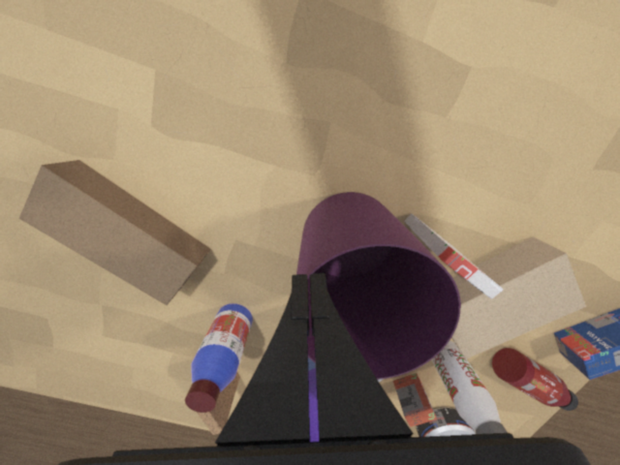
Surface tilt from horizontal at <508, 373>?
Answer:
90°
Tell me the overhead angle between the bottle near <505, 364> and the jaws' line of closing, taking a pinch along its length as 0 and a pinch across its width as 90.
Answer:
35°
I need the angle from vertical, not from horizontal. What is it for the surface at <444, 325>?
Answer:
0°
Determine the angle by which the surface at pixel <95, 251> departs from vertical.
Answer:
90°
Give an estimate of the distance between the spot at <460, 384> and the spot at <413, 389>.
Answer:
8 cm
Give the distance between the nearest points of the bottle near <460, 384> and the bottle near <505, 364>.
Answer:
5 cm
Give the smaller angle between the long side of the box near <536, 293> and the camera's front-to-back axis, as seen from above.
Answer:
53°
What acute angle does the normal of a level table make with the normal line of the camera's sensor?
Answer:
22°
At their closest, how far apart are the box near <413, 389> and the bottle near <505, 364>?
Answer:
10 cm
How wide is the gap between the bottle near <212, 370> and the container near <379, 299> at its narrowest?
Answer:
11 cm
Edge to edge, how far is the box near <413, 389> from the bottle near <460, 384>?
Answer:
3 cm
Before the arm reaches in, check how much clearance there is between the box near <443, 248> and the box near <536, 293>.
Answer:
5 cm
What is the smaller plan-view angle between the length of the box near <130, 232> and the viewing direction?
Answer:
52°
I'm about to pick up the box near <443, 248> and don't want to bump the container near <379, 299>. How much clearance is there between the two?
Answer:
1 cm
